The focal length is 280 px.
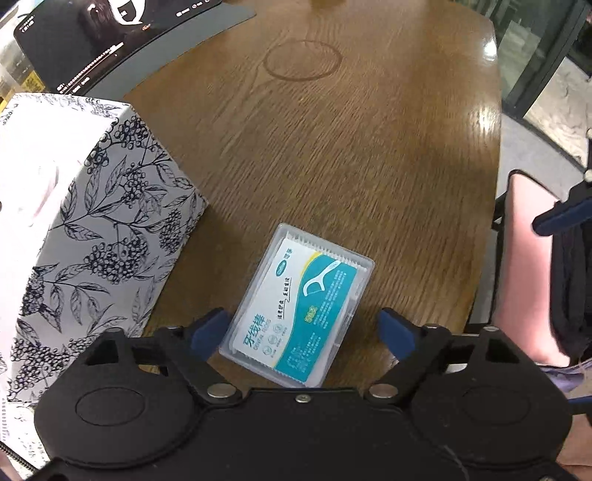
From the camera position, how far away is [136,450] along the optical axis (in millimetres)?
35

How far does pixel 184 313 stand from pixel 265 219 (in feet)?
0.257

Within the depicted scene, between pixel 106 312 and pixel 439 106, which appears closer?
pixel 106 312

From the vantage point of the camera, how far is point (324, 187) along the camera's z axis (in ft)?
0.573

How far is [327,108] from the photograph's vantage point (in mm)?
195

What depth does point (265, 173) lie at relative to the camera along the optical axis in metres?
0.181

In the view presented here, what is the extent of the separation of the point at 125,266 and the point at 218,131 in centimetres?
12.6

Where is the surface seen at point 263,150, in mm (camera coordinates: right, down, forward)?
(-29, -68, 187)

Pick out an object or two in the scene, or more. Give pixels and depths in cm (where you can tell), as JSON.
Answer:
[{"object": "dark screen", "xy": [103, 41]}, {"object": "floss box", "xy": [296, 307], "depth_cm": 12.9}, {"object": "wooden table", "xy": [351, 147], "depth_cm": 18.3}, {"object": "patterned tissue box", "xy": [92, 222], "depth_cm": 9.4}]

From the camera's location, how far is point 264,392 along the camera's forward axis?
0.201 feet

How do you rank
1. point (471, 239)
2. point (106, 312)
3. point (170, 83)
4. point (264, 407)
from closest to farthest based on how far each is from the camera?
1. point (264, 407)
2. point (106, 312)
3. point (471, 239)
4. point (170, 83)

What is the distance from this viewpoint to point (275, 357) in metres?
0.121

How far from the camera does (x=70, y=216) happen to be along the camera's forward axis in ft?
0.266

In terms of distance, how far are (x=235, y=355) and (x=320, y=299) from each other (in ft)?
0.167

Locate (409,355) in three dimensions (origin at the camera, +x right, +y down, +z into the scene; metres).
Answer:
(0.033, 0.034, 0.076)

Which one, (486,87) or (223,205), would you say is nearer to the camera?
(223,205)

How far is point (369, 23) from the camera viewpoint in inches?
9.37

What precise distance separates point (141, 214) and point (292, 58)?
201mm
